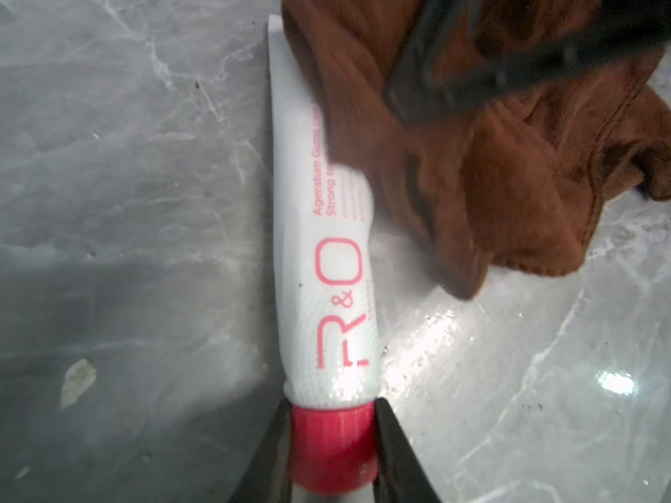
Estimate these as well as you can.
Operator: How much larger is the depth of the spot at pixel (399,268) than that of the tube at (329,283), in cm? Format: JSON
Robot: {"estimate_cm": 3.0}
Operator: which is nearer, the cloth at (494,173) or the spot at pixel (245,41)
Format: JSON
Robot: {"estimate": "cloth at (494,173)"}
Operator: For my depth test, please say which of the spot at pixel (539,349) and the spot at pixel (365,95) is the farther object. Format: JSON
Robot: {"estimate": "spot at pixel (539,349)"}
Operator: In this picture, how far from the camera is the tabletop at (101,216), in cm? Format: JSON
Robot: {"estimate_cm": 10.1}
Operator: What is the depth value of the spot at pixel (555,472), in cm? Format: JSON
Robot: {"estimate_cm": 11.3}
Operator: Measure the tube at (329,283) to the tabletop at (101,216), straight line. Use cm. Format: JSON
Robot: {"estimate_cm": 8.5}
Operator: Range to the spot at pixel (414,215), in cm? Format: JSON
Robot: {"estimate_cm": 10.2}
